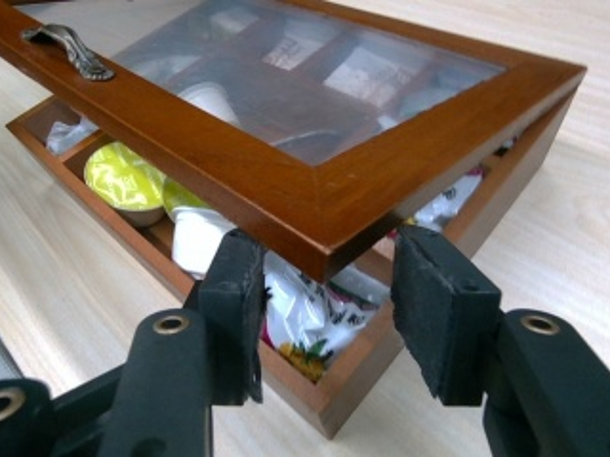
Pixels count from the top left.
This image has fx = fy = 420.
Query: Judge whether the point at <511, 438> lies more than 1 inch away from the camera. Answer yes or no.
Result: Yes.
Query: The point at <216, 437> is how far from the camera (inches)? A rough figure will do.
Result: Approximately 7 inches.
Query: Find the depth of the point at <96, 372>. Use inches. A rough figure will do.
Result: Approximately 8 inches.
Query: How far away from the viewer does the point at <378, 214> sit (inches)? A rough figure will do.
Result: Approximately 3 inches.
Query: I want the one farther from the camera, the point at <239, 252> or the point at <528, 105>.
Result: The point at <528, 105>.
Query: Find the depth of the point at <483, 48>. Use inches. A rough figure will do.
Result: Approximately 9 inches.
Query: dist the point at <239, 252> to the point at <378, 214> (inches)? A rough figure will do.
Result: Approximately 1 inch.
